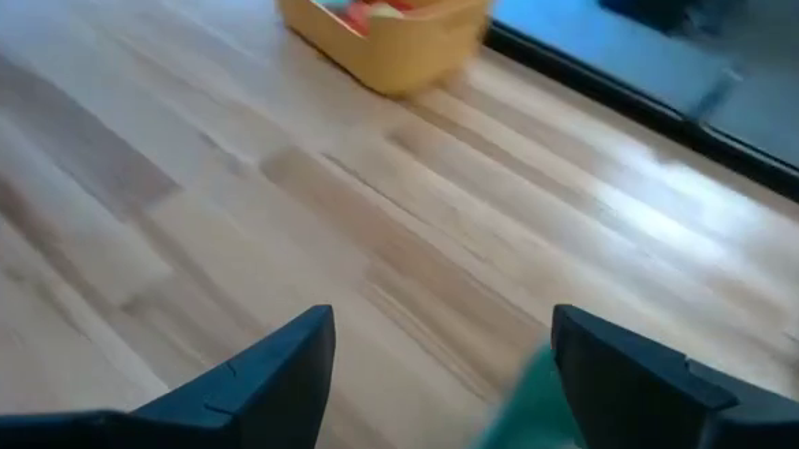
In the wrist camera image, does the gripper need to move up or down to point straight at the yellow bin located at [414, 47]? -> up
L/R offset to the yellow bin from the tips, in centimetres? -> left: 0.5 cm
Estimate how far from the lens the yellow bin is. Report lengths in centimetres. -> 34.6 cm
